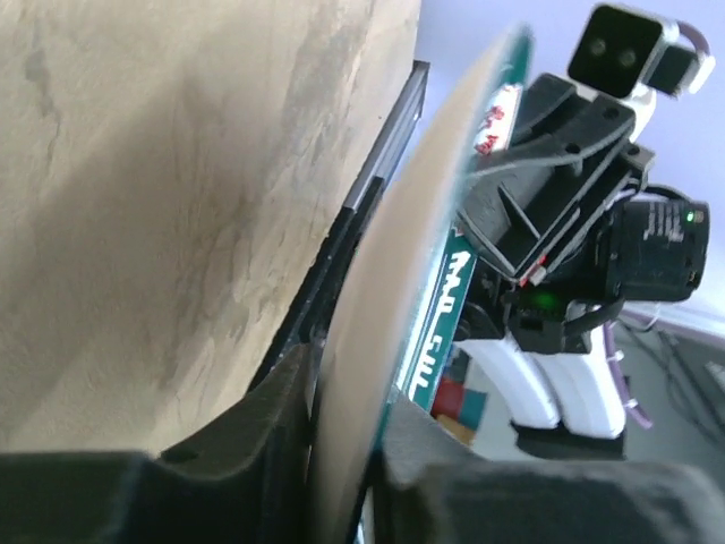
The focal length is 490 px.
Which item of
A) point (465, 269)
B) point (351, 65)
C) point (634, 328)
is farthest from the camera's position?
point (634, 328)

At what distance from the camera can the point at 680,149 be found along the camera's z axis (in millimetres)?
571

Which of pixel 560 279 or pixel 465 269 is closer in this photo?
pixel 465 269

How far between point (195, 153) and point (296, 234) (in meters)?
0.144

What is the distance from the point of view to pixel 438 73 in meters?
0.605

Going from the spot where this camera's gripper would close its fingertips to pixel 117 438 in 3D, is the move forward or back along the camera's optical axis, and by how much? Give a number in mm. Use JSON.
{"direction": "forward", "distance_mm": 33}

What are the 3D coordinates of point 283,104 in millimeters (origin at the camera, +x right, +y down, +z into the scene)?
(-39, -83, 242)

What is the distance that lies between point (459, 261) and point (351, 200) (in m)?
0.248

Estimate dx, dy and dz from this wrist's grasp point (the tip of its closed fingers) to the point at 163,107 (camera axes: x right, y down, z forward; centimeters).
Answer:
(-5.5, -7.7, 0.5)

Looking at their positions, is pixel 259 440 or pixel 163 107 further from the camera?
pixel 163 107

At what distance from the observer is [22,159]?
0.360 ft

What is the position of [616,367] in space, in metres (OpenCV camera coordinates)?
(0.232, 0.087, 0.443)

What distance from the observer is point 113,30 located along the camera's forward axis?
0.125 metres

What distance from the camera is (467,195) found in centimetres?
20.8

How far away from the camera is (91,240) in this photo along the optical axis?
13.8cm

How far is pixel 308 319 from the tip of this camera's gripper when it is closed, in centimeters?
23.5

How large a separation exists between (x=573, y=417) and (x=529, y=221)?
341 millimetres

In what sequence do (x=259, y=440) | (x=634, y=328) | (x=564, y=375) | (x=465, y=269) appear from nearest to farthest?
(x=259, y=440) < (x=465, y=269) < (x=564, y=375) < (x=634, y=328)

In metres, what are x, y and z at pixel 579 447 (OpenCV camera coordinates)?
(0.232, 0.187, 0.519)

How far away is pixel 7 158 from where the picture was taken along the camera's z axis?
0.348ft

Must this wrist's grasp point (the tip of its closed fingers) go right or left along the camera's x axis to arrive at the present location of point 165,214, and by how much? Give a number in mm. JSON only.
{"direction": "left", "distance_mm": 61}

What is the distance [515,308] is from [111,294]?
29.0cm

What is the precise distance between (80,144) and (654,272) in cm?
31.0

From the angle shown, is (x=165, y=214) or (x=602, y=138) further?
(x=602, y=138)

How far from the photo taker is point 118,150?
139 millimetres

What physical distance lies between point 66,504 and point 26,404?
0.414 feet

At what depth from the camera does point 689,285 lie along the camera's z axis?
298 mm
